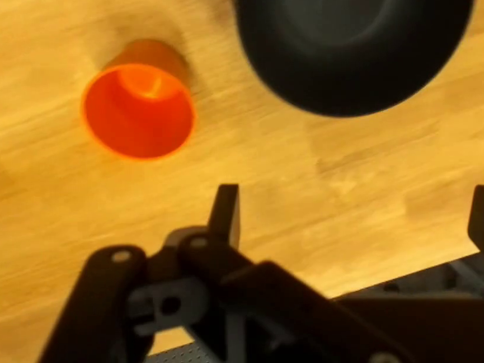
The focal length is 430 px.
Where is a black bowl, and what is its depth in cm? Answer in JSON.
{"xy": [354, 5], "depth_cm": 35.6}
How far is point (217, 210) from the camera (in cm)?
13.5
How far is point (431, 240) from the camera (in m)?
0.53
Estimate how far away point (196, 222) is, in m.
0.47
